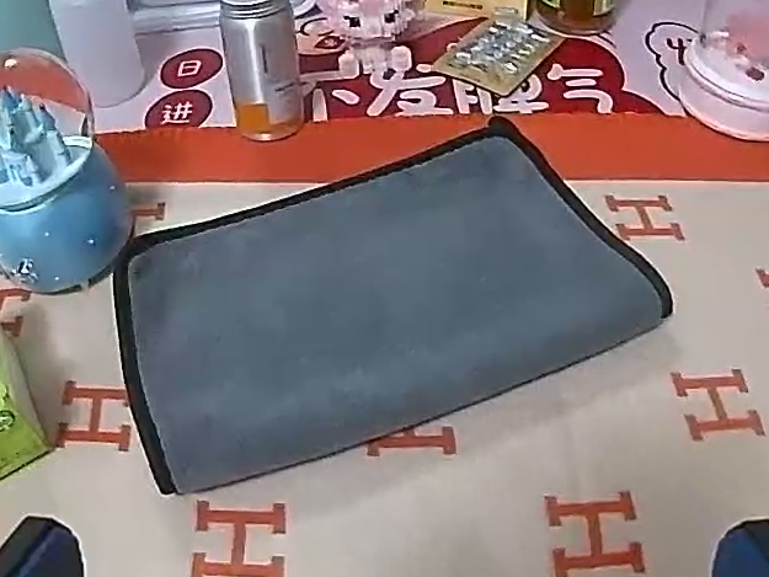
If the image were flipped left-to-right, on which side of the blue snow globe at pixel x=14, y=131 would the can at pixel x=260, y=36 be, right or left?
left
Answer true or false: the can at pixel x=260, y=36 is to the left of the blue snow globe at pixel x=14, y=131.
false
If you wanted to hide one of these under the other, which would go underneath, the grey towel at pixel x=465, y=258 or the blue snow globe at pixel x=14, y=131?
the blue snow globe
